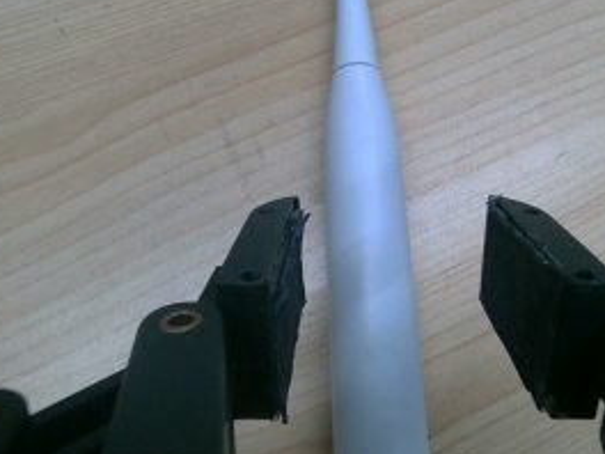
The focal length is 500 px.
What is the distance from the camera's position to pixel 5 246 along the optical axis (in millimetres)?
166

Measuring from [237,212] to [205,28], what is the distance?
7.3 centimetres

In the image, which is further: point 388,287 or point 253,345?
point 388,287

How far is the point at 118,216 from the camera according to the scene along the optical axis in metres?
0.167

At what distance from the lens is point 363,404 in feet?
0.419

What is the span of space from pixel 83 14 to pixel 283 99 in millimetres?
83

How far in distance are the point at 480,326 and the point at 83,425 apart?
0.395ft

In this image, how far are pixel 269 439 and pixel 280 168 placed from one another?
0.276ft

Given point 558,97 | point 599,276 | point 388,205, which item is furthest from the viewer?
point 558,97

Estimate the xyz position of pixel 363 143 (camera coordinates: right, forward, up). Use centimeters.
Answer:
(1.9, 15.1, 2.6)

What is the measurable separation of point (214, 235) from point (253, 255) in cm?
8.6

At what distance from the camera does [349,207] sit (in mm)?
146

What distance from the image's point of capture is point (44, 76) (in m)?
0.183

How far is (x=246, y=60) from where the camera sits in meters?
0.181

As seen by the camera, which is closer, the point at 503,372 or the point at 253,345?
the point at 253,345

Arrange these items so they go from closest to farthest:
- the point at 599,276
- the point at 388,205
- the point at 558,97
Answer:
1. the point at 599,276
2. the point at 388,205
3. the point at 558,97

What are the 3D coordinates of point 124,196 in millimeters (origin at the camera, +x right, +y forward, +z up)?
(-58, 169, 10)

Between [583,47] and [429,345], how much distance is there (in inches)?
4.93

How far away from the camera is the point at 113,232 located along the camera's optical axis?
16.6 cm

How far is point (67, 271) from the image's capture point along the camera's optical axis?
0.163 metres

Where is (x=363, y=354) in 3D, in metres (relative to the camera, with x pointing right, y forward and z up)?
(0.016, 0.132, -0.033)

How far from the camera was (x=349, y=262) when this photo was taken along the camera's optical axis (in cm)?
14.1

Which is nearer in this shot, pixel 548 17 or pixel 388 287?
pixel 388 287
